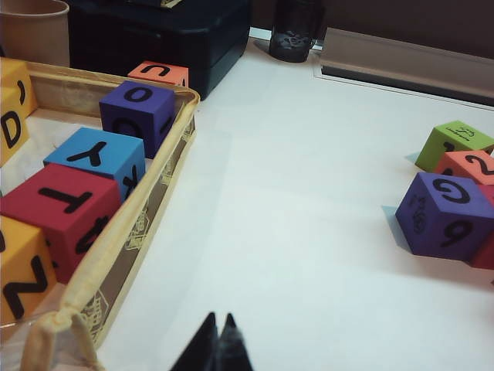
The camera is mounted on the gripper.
Question: If this photo were mirrored horizontally, which would appear on the right, the orange block located at (151, 71) or the green block located at (455, 135)?
A: the green block B: the orange block
Answer: B

Question: To crop this photo so the orange block located at (151, 71) is cut out but the green block located at (455, 135) stays in, which side should be trimmed: right or left?
A: right B: left
Answer: B

Question: Sweeping a ruler's edge bottom-to-top across the picture, which object does it meet first, the orange block located at (151, 71) or the green block located at (455, 135)?
A: the orange block B: the green block
Answer: B

